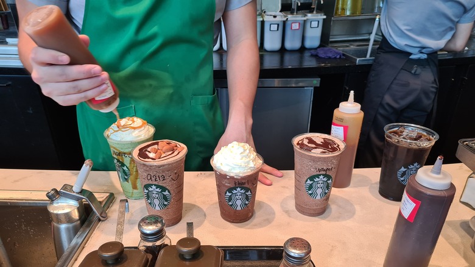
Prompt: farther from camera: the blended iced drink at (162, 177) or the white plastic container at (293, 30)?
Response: The white plastic container

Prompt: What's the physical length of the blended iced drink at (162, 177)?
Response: 14.8 cm

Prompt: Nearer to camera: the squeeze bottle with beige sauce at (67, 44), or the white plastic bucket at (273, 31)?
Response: The squeeze bottle with beige sauce

